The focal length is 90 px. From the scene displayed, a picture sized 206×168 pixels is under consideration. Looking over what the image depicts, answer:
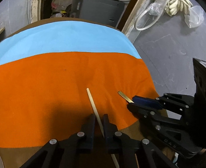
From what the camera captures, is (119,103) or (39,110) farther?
(119,103)

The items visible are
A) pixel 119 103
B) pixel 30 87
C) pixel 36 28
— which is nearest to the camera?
pixel 30 87

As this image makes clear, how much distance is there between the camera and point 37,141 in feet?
0.230

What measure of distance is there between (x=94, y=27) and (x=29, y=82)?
0.783 ft

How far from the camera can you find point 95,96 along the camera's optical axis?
132 mm

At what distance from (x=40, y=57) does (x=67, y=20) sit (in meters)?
0.183

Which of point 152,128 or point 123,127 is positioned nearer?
point 152,128

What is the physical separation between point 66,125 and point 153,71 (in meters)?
0.732

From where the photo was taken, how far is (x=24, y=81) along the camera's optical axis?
3.88 inches

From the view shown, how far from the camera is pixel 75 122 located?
102 millimetres

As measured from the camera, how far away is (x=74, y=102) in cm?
11.5

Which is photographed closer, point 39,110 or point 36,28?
point 39,110

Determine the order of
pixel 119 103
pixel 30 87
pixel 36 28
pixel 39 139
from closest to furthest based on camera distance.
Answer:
pixel 39 139 → pixel 30 87 → pixel 119 103 → pixel 36 28

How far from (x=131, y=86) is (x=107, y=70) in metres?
0.056

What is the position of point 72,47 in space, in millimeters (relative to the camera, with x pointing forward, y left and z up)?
(168, 62, 78)

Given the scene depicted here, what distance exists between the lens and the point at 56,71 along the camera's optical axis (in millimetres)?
128

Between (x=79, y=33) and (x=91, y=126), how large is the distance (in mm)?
215

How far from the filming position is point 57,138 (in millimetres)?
83

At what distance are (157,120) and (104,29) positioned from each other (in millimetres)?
284

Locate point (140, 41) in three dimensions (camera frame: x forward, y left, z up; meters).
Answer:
(0.705, -0.341, 0.399)

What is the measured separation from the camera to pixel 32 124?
0.079m

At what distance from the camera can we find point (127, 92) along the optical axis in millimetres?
159

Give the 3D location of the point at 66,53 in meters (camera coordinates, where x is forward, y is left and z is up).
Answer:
(0.153, 0.068, 0.058)
